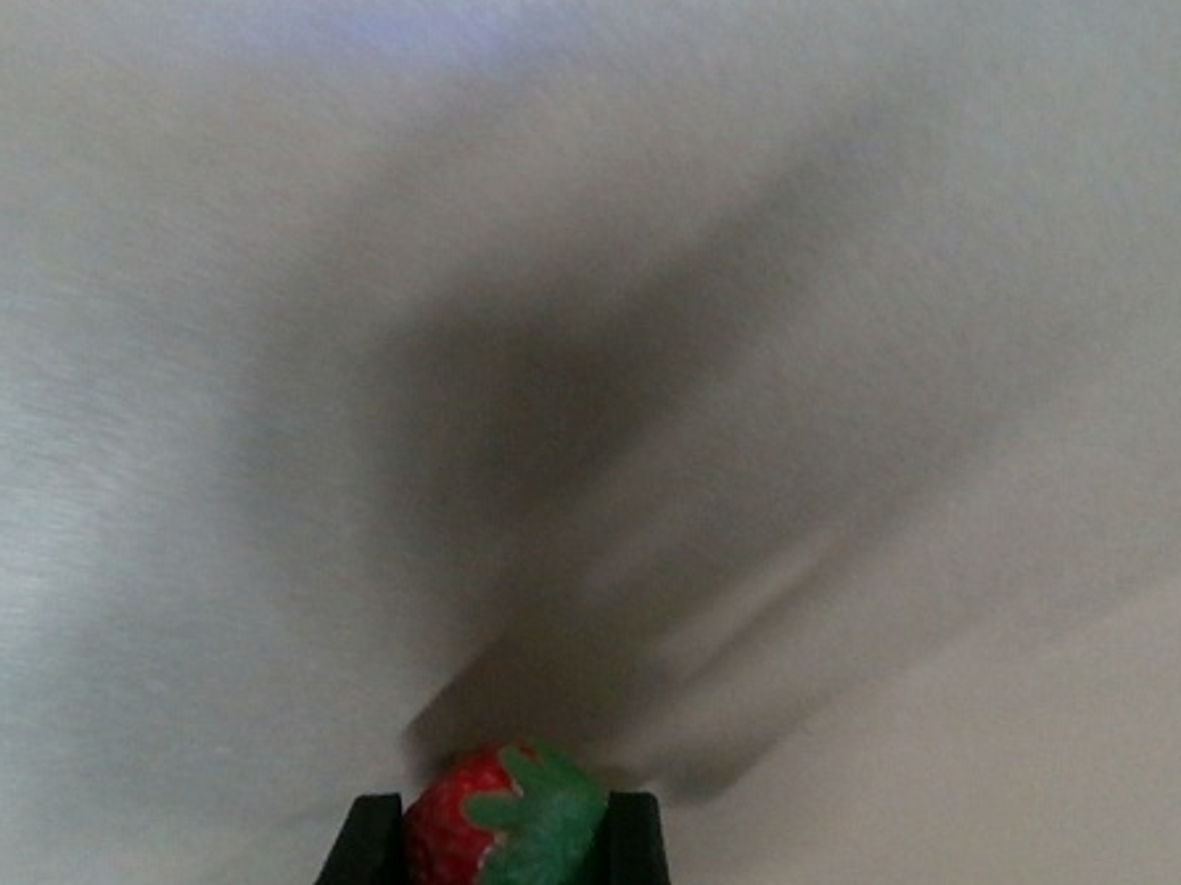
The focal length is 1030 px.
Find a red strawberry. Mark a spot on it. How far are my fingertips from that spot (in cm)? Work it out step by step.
Where the fingertips would meet: at (504, 846), depth ≈ 16.4 cm
Red strawberry: at (503, 828), depth ≈ 14.5 cm
Forward = object depth - fingertip depth = 14.5 - 16.4 = -1.9 cm
Right of the fingertips ≈ 0.1 cm
Down from the fingertips ≈ -0.9 cm
Straight-line distance = √(forward² + right² + down²) = √((-1.9)² + 0.1² + (-0.9)²) = 2.1 cm
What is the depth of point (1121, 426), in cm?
14.5
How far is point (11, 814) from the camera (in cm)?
16.5
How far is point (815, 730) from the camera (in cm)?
16.4
